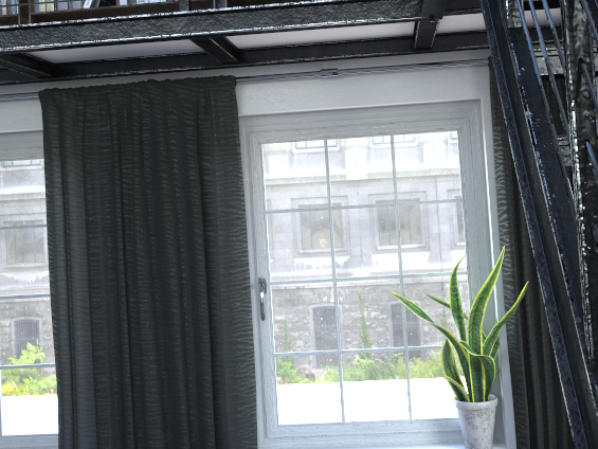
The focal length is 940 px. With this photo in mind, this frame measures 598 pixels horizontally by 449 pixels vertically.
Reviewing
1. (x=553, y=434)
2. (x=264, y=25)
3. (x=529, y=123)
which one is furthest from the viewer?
(x=553, y=434)

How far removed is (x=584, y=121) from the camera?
1178mm

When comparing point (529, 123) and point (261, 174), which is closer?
point (529, 123)

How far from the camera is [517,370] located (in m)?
4.22

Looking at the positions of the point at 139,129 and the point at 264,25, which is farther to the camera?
the point at 139,129

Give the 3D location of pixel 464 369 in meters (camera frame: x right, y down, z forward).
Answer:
(0.75, 0.65, 4.30)

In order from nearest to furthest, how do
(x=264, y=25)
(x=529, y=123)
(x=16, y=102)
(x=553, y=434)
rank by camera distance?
(x=529, y=123) < (x=264, y=25) < (x=553, y=434) < (x=16, y=102)

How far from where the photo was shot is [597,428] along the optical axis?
1.25 m

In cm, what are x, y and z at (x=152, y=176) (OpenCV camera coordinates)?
(-68, -23, 436)

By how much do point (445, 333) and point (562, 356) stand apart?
2884 millimetres

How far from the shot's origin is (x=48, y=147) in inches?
174

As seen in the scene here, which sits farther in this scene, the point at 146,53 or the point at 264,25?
the point at 146,53

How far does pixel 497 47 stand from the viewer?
6.49 ft

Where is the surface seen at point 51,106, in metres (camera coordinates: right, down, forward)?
(-1.17, -0.56, 4.40)

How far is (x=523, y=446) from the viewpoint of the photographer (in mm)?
4234

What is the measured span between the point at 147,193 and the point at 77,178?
1.11ft

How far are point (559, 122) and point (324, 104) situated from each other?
3.50 feet

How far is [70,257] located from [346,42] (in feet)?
5.31

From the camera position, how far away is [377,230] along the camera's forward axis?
4.50m

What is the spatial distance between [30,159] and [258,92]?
47.6 inches

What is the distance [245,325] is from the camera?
4364 mm

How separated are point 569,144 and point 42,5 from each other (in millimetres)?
3412

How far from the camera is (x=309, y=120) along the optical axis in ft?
14.7
